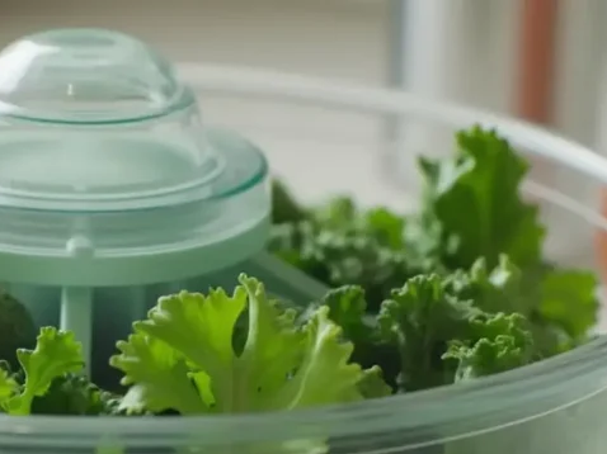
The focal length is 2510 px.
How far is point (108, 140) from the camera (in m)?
0.578
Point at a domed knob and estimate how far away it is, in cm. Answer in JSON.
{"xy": [79, 126], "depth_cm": 57.4}
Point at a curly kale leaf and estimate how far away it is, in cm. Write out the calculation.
Location: (234, 364)
Edge pixels: (120, 353), (363, 372)
Apparent size = √((363 - 120)² + (372 - 353)²) = 244 px
True size ≈ 4.8 cm
Depth = focal length × true size / apparent size = 2510 × 4.8 / 244 = 49.4 cm
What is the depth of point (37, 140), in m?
0.583
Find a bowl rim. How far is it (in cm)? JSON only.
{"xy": [76, 434], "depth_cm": 45.7}
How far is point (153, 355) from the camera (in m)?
0.490
